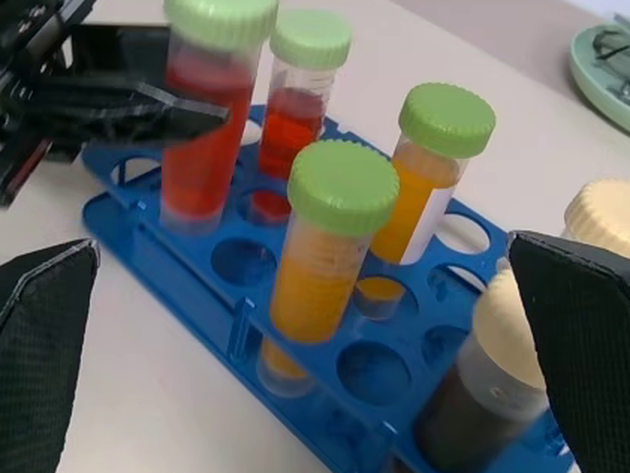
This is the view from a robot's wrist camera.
### Find the distance between the surface at (77, 267) and the camera.
1) 5.8 centimeters
2) 8.8 centimeters
2) 8.8 centimeters

### distance camera the rack at (228, 295)
1) 10.9 centimeters
2) 2.4 centimeters
3) 5.1 centimeters
4) 23.2 centimeters
4) 23.2 centimeters

### Depth estimate for the green-capped red test tube at (213, 99), please.
1) 13.8 centimeters
2) 20.7 centimeters
3) 31.1 centimeters
2) 20.7 centimeters

